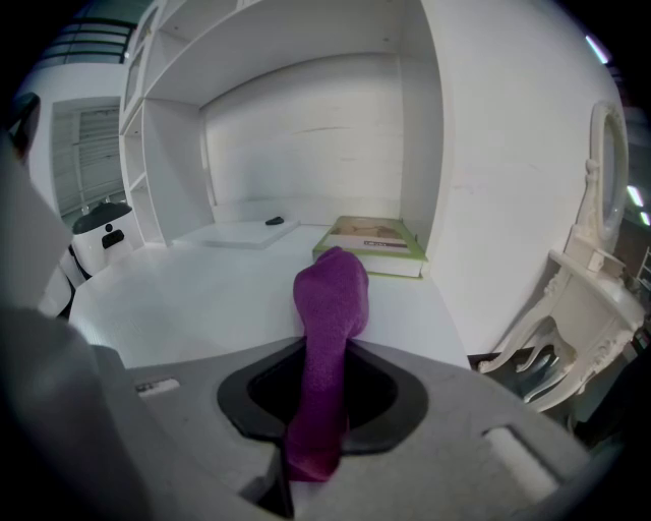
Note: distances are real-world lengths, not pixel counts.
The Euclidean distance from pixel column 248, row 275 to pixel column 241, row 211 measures 390 mm.
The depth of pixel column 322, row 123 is 331 mm.
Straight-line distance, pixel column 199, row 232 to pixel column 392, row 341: 597 mm.
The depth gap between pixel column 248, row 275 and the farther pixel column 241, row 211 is 274 mm.
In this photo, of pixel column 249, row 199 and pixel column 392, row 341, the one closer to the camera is pixel column 392, row 341.
